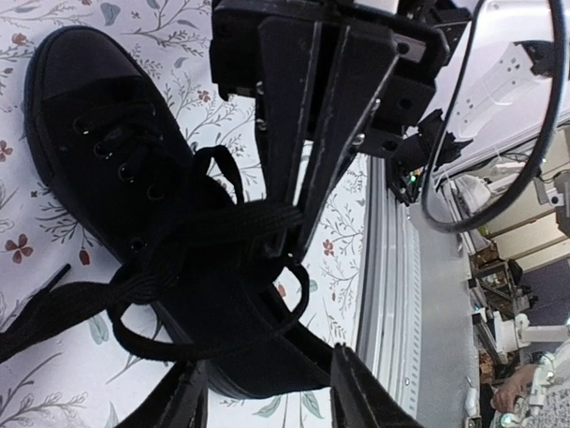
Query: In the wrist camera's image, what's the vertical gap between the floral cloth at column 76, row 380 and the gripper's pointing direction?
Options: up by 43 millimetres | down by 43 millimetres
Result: down by 43 millimetres
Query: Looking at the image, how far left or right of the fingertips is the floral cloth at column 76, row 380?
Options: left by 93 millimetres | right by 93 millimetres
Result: left by 93 millimetres
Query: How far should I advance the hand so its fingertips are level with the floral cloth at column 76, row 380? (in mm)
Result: 6 millimetres.
